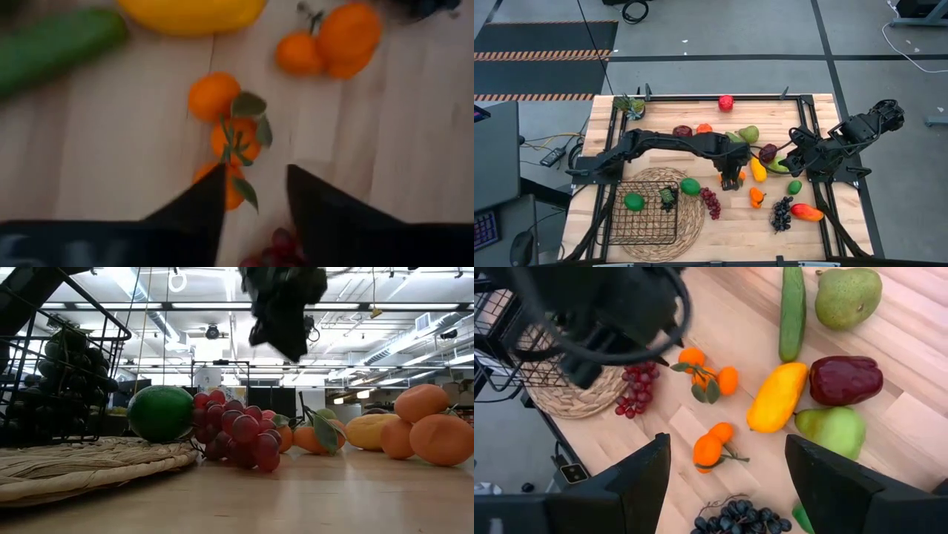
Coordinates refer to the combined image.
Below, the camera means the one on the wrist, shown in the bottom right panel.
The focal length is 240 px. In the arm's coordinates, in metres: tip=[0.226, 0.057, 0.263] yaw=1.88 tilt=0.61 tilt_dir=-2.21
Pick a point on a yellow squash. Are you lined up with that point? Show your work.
Yellow squash: pixel (777, 397)
Spot straight below the gripper: (785, 436)
Error right in the image ≈ -0.004 m
Error up in the image ≈ 0.055 m
Image right, in the arm's axes = (cos(yaw), sin(yaw)) = (cos(1.88), sin(1.88)) = (-0.304, 0.953)
Image up, in the arm's axes = (-sin(yaw), cos(yaw)) = (-0.953, -0.304)
Move = error right × image right + error up × image up = -0.004 × (-0.304, 0.953) + 0.055 × (-0.953, -0.304) = (-0.051, -0.021) m
Target = tip + move = (0.226, 0.057) + (-0.051, -0.021) = (0.175, 0.036) m
Length of the move = √((-0.051)² + (-0.021)²) = 0.055 m
Lined up (within 0.02 m)? 0.055 ≥ 0.02, so no
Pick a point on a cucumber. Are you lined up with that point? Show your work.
Cucumber: pixel (793, 311)
Spot straight below the gripper: (785, 436)
Error right in the image ≈ 0.022 m
Error up in the image ≈ 0.182 m
Image right, in the arm's axes = (cos(yaw), sin(yaw)) = (cos(1.88), sin(1.88)) = (-0.304, 0.953)
Image up, in the arm's axes = (-sin(yaw), cos(yaw)) = (-0.953, -0.304)
Move = error right × image right + error up × image up = 0.022 × (-0.304, 0.953) + 0.182 × (-0.953, -0.304) = (-0.180, -0.034) m
Target = tip + move = (0.226, 0.057) + (-0.180, -0.034) = (0.046, 0.023) m
Length of the move = √((-0.180)² + (-0.034)²) = 0.183 m
Lined up (within 0.02 m)? 0.183 ≥ 0.02, so no
